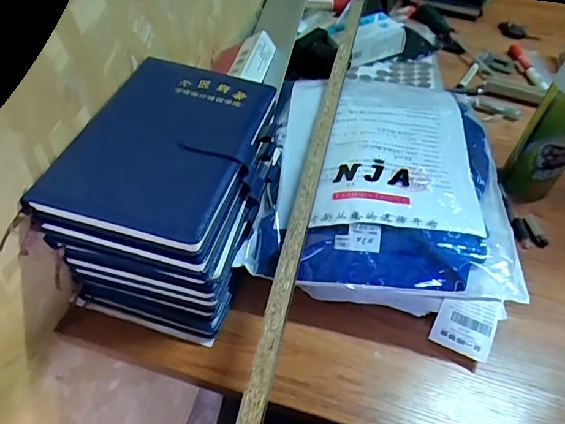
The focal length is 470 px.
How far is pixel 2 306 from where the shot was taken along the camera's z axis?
0.378 meters

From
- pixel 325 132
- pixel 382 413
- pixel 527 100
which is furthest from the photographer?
pixel 527 100

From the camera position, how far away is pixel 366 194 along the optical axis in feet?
1.565

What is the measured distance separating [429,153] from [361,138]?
0.250 ft

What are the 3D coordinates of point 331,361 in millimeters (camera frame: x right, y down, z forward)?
(47, 143, 455)

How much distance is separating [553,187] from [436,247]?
253 mm

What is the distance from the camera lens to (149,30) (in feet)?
1.595

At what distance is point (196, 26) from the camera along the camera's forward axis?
604 mm

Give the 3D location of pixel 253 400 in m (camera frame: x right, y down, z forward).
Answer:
(-0.023, 0.146, 0.366)

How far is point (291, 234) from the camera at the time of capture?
1.488 feet

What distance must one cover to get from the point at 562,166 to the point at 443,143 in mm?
163

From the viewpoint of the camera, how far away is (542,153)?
1.855ft

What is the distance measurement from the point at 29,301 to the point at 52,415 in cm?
16.4

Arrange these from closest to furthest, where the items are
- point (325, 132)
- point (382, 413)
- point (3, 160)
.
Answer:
1. point (3, 160)
2. point (382, 413)
3. point (325, 132)

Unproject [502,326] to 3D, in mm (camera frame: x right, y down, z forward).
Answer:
(223, 116, 481)

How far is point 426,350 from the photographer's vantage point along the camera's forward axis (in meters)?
0.469

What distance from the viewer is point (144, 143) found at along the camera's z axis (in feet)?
1.332

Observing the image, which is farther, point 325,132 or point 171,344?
point 325,132

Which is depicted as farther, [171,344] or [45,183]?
[171,344]

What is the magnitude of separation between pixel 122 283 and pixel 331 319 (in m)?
0.207

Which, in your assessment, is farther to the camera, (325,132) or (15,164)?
(325,132)

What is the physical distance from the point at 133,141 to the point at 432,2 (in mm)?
618

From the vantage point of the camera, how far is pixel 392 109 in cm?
57.1
